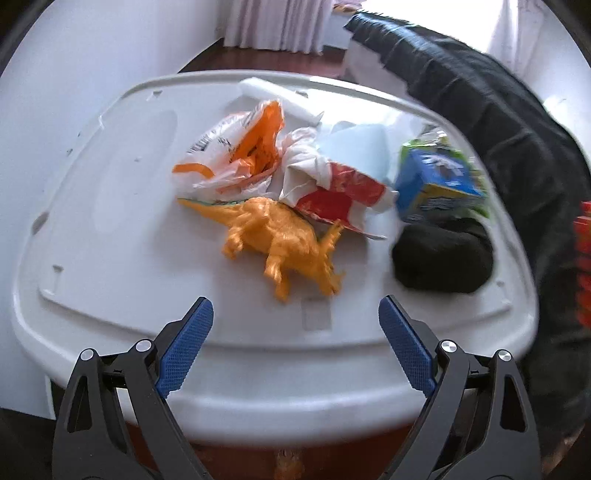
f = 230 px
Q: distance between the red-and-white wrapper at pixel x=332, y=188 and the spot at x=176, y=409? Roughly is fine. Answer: 0.16 meters.
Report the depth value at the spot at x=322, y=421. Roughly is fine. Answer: 0.10 meters.
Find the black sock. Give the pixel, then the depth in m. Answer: x=443, y=258, 0.13 meters
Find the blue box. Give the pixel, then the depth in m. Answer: x=436, y=184, 0.15 meters
